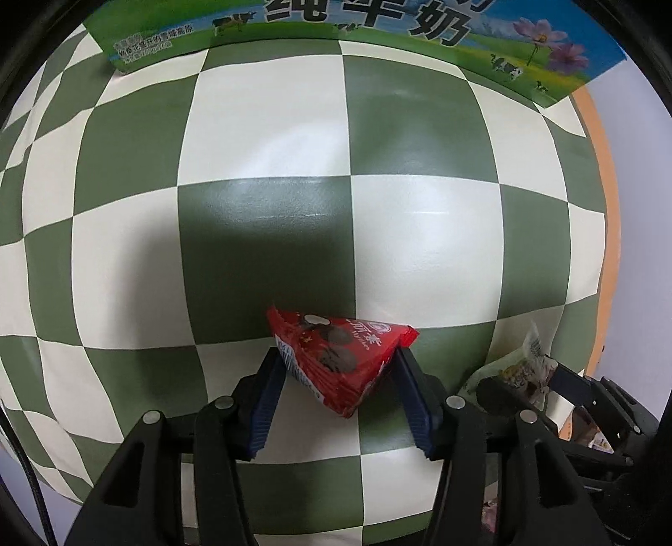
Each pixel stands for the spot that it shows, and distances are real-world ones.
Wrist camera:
Between the point at (519, 156) and the point at (441, 109), the distance is 2.6 inches.
Looking through the camera, the point at (429, 265) is about 4.8 inches away.
The range from the camera to the point at (519, 156) is 4.9 inches.
